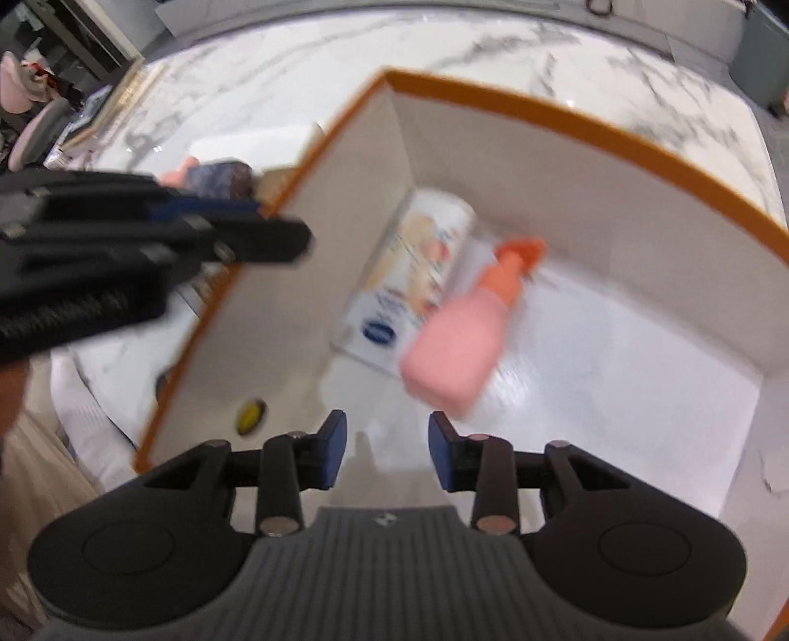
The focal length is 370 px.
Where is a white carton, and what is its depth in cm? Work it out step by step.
Position in the image: (410, 281)
Opposite edges: (360, 361), (454, 195)
Size in the image = sqrt((454 - 360)^2 + (361 - 195)^2) = 191 px
Real size ≈ 10.7 cm
Depth = focal length * real size / size in the image = 370 * 10.7 / 191 = 20.7 cm
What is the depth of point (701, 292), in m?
0.143
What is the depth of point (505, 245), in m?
0.191
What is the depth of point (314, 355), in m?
0.197
